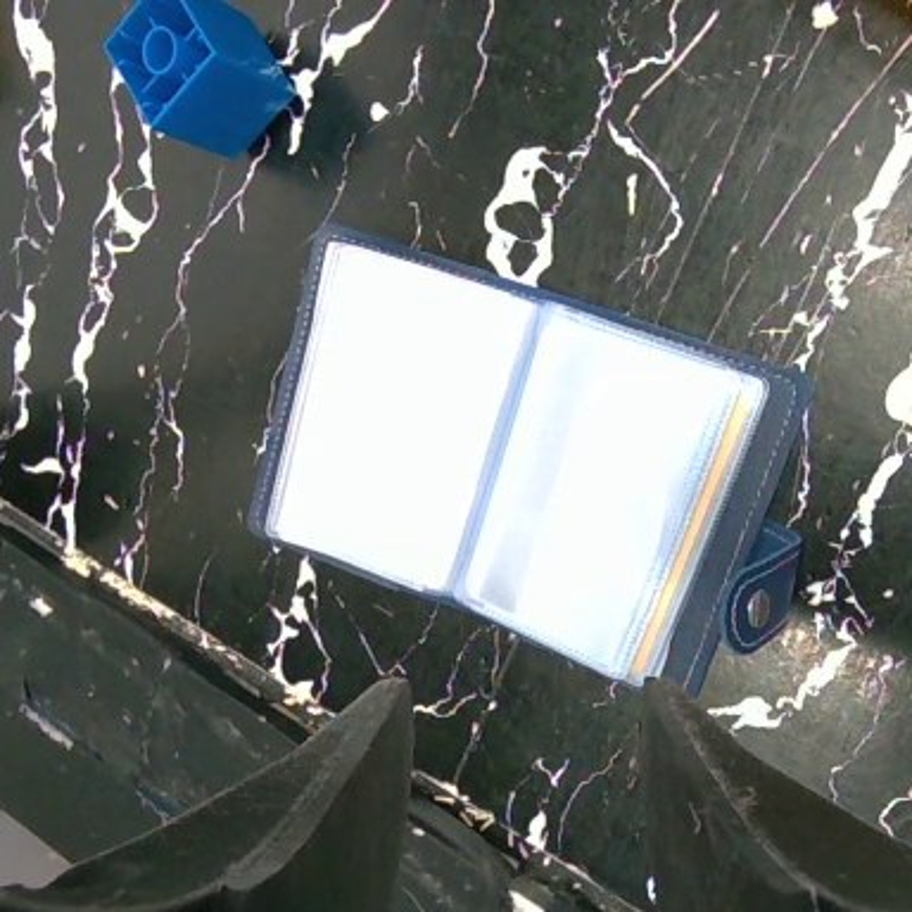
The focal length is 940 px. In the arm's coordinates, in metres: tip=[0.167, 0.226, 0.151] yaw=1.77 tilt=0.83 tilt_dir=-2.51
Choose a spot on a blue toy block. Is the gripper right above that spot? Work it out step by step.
Blue toy block: at (195, 65)
Going straight down, the gripper lands at: (720, 594)
Offset right in the image: about -0.155 m
Offset up in the image: about 0.157 m
Image right, in the arm's axes = (cos(yaw), sin(yaw)) = (cos(1.77), sin(1.77)) = (-0.198, 0.980)
Image up, in the arm's axes = (-sin(yaw), cos(yaw)) = (-0.980, -0.198)
Move = offset right * image right + offset up * image up = -0.155 * (-0.198, 0.980) + 0.157 * (-0.980, -0.198) = (-0.123, -0.183) m
Target = tip + move = (0.167, 0.226) + (-0.123, -0.183) = (0.044, 0.043) m
Distance to move = sqrt((-0.123)^2 + (-0.183)^2) = 0.220 m
Lined up (within 0.02 m)? 0.220 >= 0.02, so no
